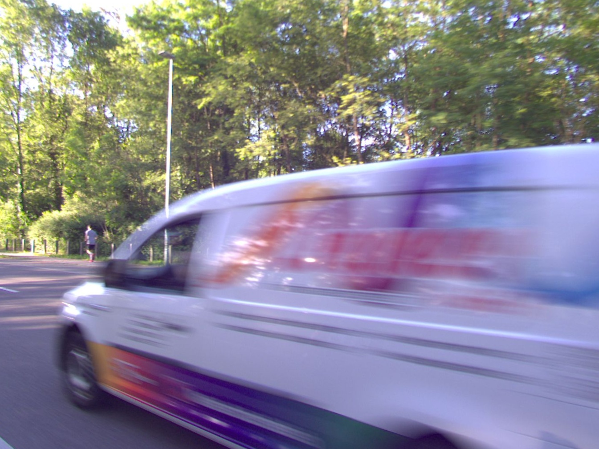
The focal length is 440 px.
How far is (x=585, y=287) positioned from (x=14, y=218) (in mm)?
38363

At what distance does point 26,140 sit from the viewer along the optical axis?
121 feet

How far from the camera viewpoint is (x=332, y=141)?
30325 mm

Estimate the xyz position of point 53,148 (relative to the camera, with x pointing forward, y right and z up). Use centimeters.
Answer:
(3223, -1863, 561)

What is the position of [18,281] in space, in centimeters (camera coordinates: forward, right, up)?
(1248, -826, -164)

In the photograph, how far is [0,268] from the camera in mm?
16601

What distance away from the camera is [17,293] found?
1005 cm

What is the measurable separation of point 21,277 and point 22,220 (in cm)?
2179

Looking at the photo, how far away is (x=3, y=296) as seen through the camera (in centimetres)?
965

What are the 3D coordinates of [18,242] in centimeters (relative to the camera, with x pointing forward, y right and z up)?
(3269, -2170, -135)

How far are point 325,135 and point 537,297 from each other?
2765 centimetres

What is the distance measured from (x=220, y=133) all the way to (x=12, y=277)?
1367 centimetres

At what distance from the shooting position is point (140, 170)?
22121 millimetres

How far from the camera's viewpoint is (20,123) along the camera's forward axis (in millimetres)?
29596

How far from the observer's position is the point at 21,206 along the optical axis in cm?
3216

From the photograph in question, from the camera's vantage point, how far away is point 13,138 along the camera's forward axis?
1261 inches
